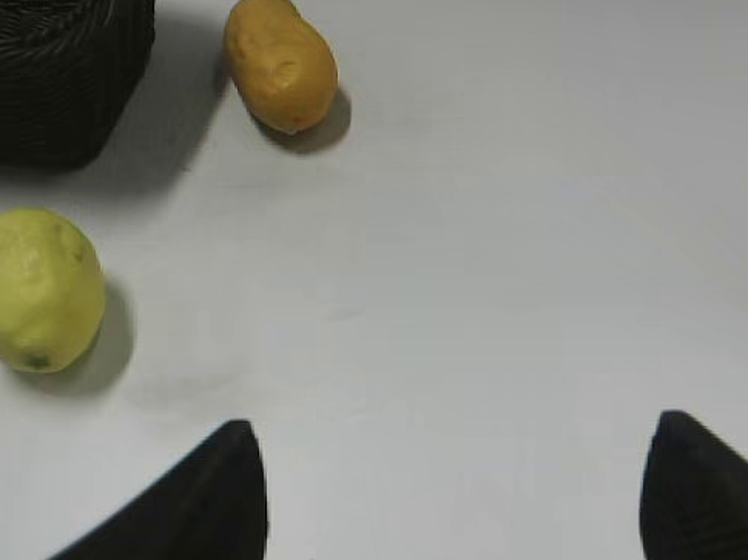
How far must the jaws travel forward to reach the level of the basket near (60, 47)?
34 cm.
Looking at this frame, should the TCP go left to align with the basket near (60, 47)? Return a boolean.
True
